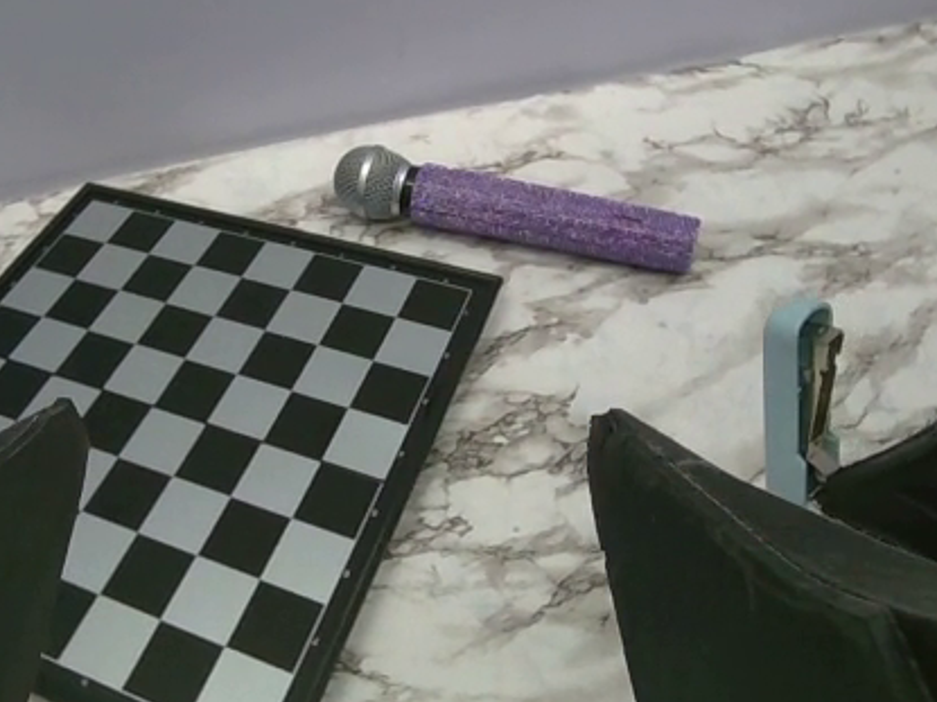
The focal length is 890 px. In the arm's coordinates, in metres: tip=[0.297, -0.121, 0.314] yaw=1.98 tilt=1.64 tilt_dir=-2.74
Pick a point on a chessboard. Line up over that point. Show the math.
Chessboard: at (258, 373)
Where the gripper would land: below the picture
Error right in the picture ≈ -0.083 m
Error up in the picture ≈ 0.243 m
Picture right, in the arm's axes = (cos(yaw), sin(yaw)) = (cos(1.98), sin(1.98)) = (-0.398, 0.917)
Picture up, in the arm's axes = (-sin(yaw), cos(yaw)) = (-0.917, -0.398)
Move = error right × picture right + error up × picture up = -0.083 × (-0.398, 0.917) + 0.243 × (-0.917, -0.398) = (-0.190, -0.173) m
New position = tip + move = (0.297, -0.121) + (-0.190, -0.173) = (0.107, -0.294) m
Length of the move = √((-0.190)² + (-0.173)²) = 0.257 m
Lined up already (within 0.02 m)? 0.257 ≥ 0.02, so no
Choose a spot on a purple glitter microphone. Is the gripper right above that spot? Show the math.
Purple glitter microphone: at (452, 199)
Where the gripper would land: below the picture
Error right in the picture ≈ 0.039 m
Error up in the picture ≈ 0.368 m
Picture right, in the arm's axes = (cos(yaw), sin(yaw)) = (cos(1.98), sin(1.98)) = (-0.398, 0.917)
Picture up, in the arm's axes = (-sin(yaw), cos(yaw)) = (-0.917, -0.398)
Move = error right × picture right + error up × picture up = 0.039 × (-0.398, 0.917) + 0.368 × (-0.917, -0.398) = (-0.353, -0.111) m
New position = tip + move = (0.297, -0.121) + (-0.353, -0.111) = (-0.056, -0.232) m
Length of the move = √((-0.353)² + (-0.111)²) = 0.370 m
Lined up (within 0.02 m)? 0.370 ≥ 0.02, so no
